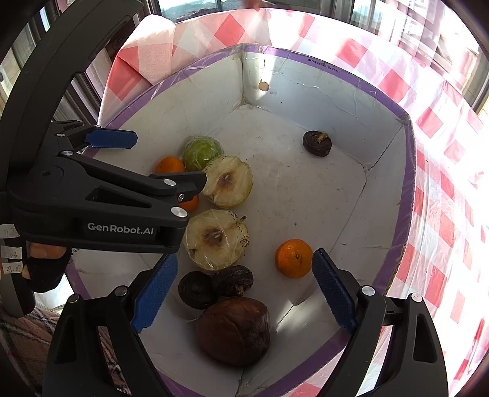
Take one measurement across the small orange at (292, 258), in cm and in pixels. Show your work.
True span ~ 3.9 cm
Edges: (291, 278), (295, 238)
Span in pixels = sqrt((295 - 291)**2 + (278 - 238)**2) = 40 px
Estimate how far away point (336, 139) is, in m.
0.24
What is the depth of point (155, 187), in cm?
8.2
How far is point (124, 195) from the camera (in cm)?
6.4
